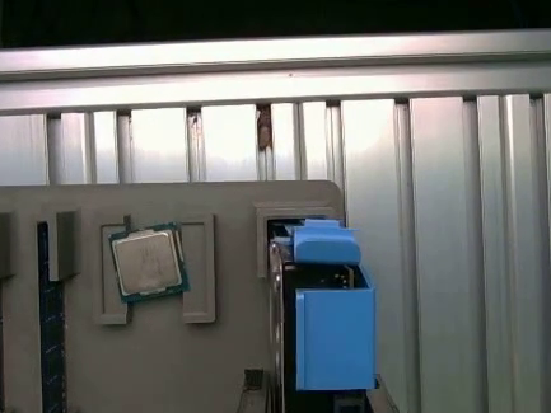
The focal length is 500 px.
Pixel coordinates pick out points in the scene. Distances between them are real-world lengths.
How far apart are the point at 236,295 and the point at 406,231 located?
0.104 meters

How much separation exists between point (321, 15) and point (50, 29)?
1.890 feet

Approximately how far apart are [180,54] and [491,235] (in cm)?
20.8

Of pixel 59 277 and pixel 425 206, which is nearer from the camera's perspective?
pixel 59 277

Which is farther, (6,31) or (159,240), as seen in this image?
(6,31)

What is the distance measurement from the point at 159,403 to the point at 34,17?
3.407 feet

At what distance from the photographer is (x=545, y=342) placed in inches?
11.50

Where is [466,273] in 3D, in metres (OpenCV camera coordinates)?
(0.111, 0.039, 0.291)

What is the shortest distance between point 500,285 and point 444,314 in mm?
37

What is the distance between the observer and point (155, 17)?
3.476 feet

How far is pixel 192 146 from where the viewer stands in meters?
0.289

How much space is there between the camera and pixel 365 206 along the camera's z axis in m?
0.290

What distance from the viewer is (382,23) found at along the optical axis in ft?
3.440

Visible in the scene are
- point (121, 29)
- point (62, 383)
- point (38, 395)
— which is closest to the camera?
point (38, 395)

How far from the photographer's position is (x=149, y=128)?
287 mm

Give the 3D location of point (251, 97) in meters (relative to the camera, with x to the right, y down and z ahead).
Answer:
(-0.014, -0.063, 0.288)

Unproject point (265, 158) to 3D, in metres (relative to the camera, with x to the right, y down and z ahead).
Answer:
(-0.006, -0.028, 0.290)

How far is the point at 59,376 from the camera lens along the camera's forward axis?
10.76 inches

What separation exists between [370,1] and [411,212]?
2.905 feet

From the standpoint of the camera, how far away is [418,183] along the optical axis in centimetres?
29.0

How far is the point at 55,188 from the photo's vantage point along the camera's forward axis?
0.279 meters

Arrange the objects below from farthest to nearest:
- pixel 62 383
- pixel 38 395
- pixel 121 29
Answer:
pixel 121 29 → pixel 62 383 → pixel 38 395

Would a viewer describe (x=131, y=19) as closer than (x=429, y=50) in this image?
No
